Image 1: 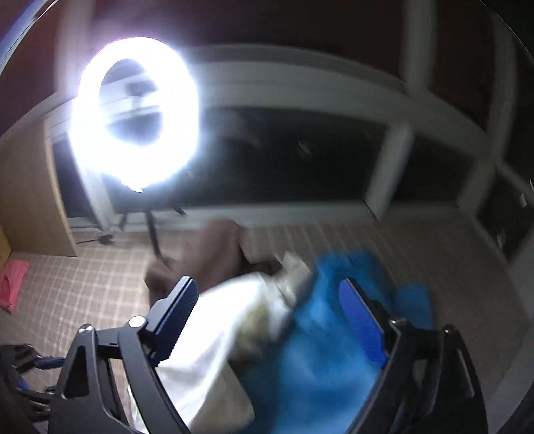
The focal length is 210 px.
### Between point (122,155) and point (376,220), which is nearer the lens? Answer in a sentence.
When point (376,220) and point (122,155) are compared by distance to the camera, the closer is point (122,155).

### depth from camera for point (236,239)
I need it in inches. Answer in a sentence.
The distance from the camera to point (236,239) is 12.9 inches.

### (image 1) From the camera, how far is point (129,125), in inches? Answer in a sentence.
The camera sees point (129,125) at a depth of 11.5 inches.

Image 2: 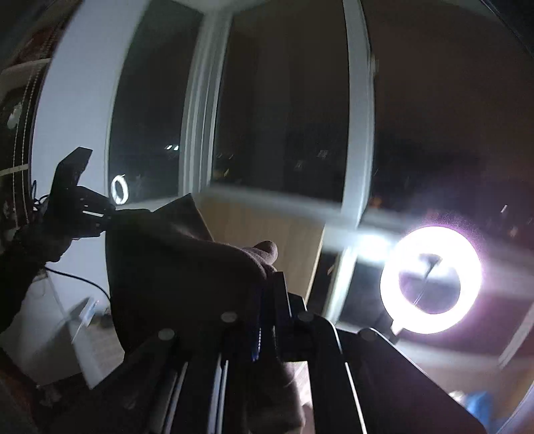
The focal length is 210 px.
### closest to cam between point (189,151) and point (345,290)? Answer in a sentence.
In the depth comparison of point (189,151) and point (345,290), the closer one is point (345,290).

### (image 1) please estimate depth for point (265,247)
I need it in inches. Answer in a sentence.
Point (265,247) lies at roughly 20.2 inches from the camera.

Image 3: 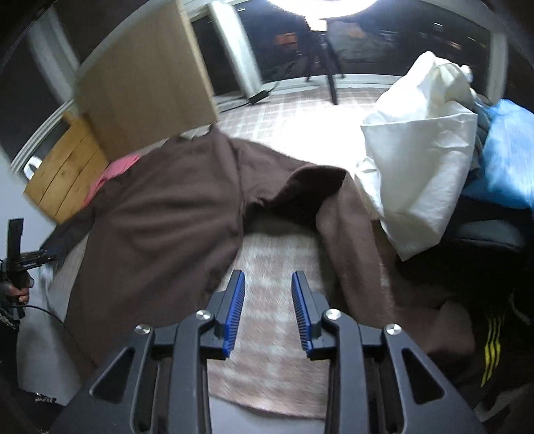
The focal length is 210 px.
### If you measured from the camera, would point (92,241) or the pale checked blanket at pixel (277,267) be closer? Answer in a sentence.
When point (92,241) and the pale checked blanket at pixel (277,267) are compared by distance to the camera, the closer is the pale checked blanket at pixel (277,267).

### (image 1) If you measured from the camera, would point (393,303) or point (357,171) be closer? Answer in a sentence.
Of point (393,303) and point (357,171), the shallower in depth is point (393,303).

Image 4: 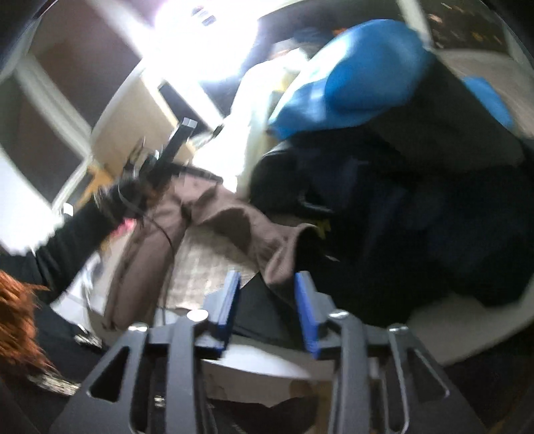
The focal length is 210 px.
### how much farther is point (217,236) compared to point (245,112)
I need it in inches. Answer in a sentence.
How much farther point (217,236) is than point (245,112) from the camera: 3.5 inches.

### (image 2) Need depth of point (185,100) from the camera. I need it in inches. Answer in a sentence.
Measured from the camera, point (185,100) is 29.4 inches away.

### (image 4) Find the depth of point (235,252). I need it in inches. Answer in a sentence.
Point (235,252) appears at a camera distance of 12.8 inches.

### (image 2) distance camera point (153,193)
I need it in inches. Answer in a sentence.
The camera depth at point (153,193) is 30.7 inches.

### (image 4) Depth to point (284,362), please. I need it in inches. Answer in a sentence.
The estimated depth of point (284,362) from the camera is 7.5 inches.

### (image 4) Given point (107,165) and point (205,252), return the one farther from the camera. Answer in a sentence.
Of point (107,165) and point (205,252), the more remote from the camera is point (107,165).

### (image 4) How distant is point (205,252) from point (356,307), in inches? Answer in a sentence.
Going straight from point (356,307) to point (205,252) covers 10.8 inches.

